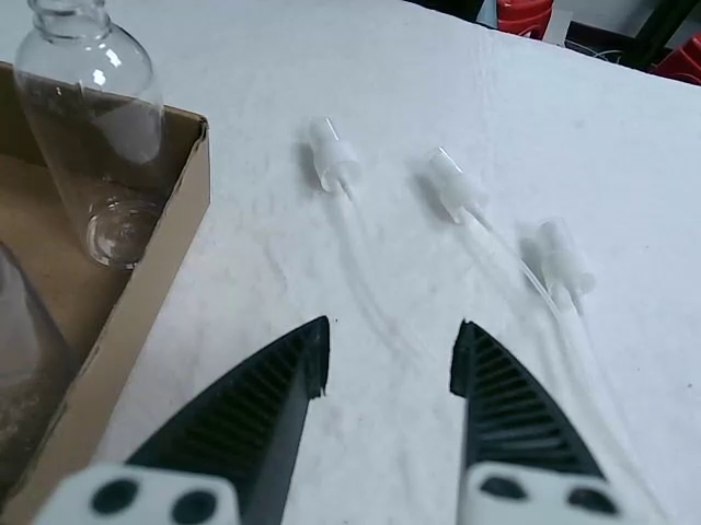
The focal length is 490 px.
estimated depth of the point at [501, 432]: 90 mm.
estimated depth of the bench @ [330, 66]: 331 mm.
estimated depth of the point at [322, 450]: 191 mm.
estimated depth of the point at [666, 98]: 392 mm.
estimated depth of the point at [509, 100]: 349 mm.
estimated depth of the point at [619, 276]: 276 mm.
